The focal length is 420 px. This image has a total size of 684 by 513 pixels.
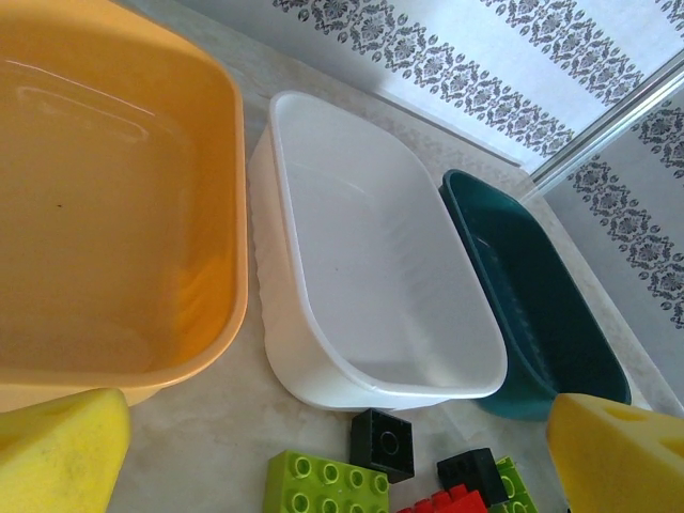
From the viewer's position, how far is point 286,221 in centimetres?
23.2

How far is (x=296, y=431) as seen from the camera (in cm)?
23.6

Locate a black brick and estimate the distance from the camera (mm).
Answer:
(382, 440), 237 mm

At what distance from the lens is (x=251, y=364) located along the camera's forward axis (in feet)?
0.800

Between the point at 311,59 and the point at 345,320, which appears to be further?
the point at 311,59

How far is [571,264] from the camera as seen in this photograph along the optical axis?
0.663 meters

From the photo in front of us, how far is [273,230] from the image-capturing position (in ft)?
0.825

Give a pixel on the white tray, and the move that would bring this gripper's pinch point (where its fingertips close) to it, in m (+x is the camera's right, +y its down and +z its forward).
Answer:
(374, 278), offset (0.032, -0.019, 0.258)

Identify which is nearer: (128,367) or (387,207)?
(128,367)

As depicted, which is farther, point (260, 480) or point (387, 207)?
point (387, 207)

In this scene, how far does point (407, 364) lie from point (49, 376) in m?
0.239

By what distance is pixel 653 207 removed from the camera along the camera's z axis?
71.6cm

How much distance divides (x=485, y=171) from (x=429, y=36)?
231mm

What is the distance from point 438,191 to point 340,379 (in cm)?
24.9

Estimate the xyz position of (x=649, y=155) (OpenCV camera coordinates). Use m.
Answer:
(0.554, -0.184, 0.733)

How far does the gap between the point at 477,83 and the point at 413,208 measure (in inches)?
15.40

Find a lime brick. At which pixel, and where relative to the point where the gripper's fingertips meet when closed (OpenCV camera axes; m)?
(326, 484), offset (-0.005, 0.077, 0.112)

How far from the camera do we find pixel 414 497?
0.829 ft

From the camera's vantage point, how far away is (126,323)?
0.699ft

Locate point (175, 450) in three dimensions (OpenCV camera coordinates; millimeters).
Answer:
(-75, 89, 196)
